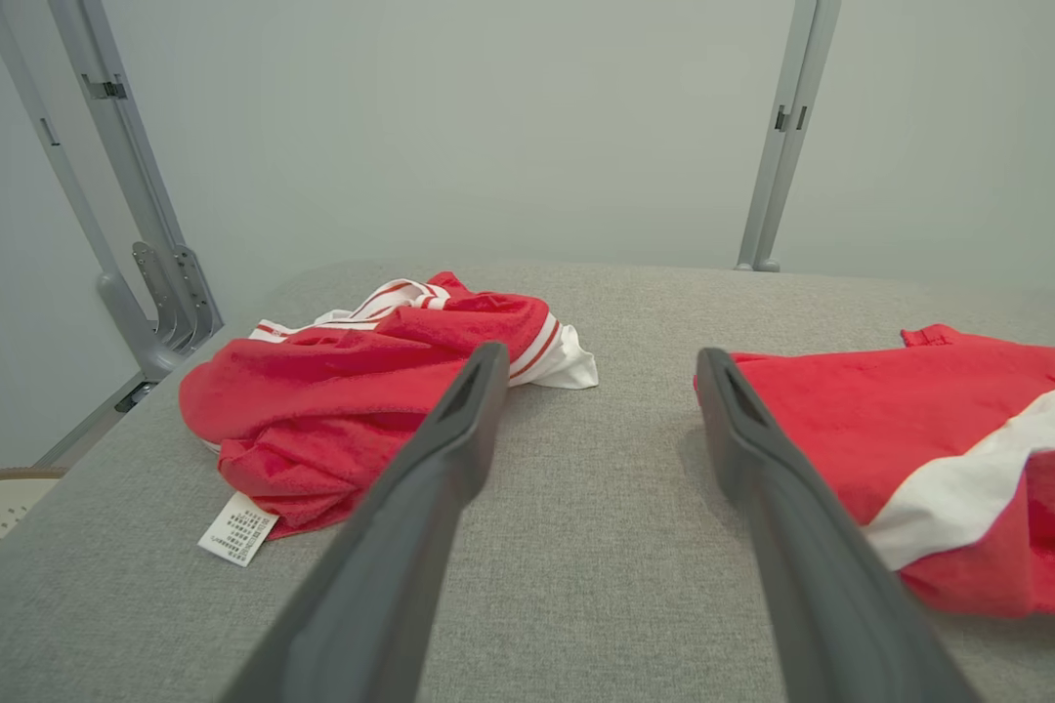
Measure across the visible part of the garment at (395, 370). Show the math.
Physical size ≈ 16.5 cm
Edge pixels: (218, 465), (532, 298)
Size in pixels = √((532 − 218)² + (465 − 298)²) = 356 px
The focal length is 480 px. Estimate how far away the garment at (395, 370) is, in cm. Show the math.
Depth = focal length × physical size ÷ size in pixels = 480 × 16.5 ÷ 356 = 22.2 cm
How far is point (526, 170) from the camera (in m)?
0.71
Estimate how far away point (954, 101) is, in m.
0.68
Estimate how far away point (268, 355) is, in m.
0.24
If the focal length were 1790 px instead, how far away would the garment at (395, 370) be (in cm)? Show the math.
Depth = focal length × physical size ÷ size in pixels = 1790 × 16.5 ÷ 356 = 83.0 cm
